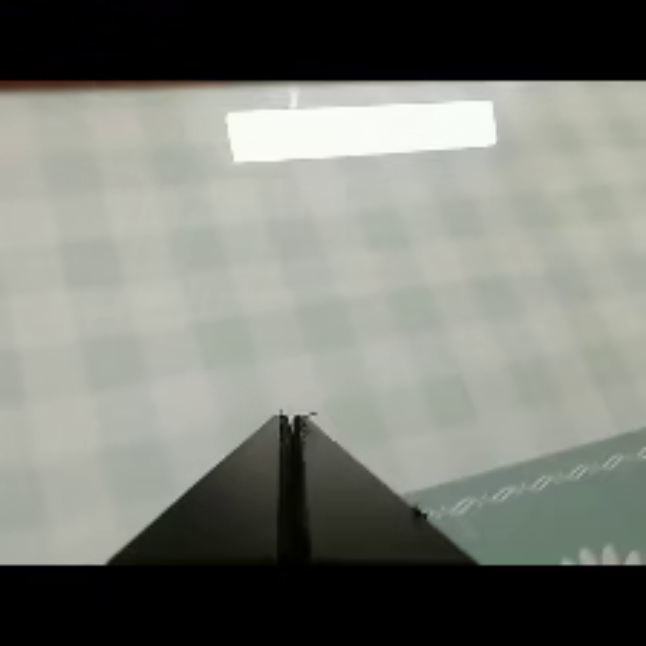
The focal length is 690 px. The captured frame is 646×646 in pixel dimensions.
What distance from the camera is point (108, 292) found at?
495 mm

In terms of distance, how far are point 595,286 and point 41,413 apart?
474 millimetres

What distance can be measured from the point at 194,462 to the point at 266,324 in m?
0.12

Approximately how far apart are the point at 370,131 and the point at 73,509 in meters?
0.41

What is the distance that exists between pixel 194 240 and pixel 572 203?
36.1cm

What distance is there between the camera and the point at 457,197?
624 millimetres

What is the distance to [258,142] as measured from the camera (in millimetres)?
589

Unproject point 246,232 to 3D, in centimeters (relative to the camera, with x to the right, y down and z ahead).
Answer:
(-4.3, -8.1, 55.0)

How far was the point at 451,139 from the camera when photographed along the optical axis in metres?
0.65

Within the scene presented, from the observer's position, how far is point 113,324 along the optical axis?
486 millimetres

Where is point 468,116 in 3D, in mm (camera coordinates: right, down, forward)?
(161, -210, 668)

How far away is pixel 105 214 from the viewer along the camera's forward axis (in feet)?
1.71

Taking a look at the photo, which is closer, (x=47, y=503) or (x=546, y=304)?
(x=47, y=503)

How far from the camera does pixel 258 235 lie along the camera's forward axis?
552 millimetres

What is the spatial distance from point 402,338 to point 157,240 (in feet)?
0.67

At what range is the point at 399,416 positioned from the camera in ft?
1.69

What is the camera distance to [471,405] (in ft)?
1.76

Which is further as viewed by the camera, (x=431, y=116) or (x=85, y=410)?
(x=431, y=116)

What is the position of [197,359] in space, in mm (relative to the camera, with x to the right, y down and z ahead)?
(-74, 18, 492)

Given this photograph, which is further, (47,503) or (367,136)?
(367,136)

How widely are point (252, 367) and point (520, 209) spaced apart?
0.31 metres
